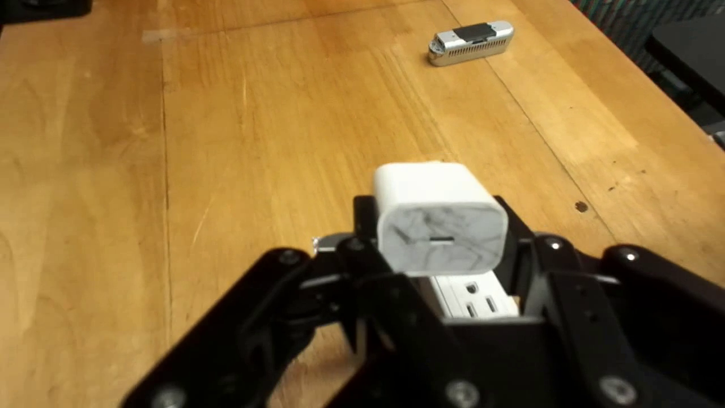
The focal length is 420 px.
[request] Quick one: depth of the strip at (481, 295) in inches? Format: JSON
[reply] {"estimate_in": 9.6}
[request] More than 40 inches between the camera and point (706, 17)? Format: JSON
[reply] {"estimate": false}
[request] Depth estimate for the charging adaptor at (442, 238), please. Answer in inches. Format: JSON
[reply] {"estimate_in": 5.6}
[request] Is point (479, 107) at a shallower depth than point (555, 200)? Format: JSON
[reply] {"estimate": false}
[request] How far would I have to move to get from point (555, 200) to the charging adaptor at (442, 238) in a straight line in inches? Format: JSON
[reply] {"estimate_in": 8.5}
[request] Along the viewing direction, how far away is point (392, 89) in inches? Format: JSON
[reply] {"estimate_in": 15.2}
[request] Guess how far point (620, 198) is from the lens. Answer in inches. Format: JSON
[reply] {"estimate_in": 12.7}
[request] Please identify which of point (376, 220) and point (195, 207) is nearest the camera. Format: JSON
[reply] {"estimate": "point (376, 220)"}
